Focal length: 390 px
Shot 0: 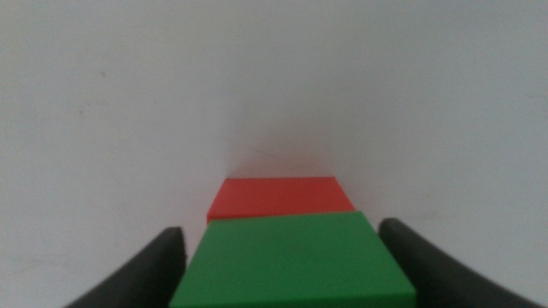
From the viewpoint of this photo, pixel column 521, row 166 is 0.172 meters away.
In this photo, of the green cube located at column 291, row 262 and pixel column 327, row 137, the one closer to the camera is the green cube located at column 291, row 262.
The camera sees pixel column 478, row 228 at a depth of 0.177 meters.
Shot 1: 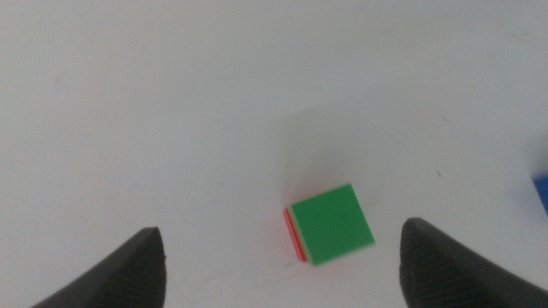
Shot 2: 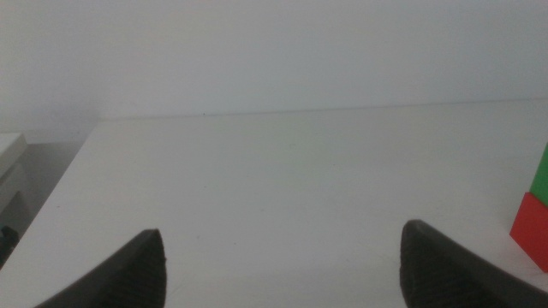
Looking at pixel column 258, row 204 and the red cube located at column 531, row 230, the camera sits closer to the red cube located at column 531, row 230.
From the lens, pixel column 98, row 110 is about 0.630 meters away.
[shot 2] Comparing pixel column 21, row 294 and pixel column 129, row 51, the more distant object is pixel column 129, row 51.
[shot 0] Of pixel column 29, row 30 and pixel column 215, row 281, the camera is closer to pixel column 215, row 281.
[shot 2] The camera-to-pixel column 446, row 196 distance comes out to 0.440 meters.
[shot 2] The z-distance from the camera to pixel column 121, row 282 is 0.089 meters.
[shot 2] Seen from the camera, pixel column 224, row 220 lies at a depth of 0.413 meters.
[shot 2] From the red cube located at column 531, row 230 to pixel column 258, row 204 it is 0.264 meters.
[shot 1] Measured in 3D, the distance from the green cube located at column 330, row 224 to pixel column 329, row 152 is 0.142 meters.
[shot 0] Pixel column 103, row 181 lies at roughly 0.172 meters from the camera.
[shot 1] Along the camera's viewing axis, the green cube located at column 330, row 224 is 0.273 meters out.
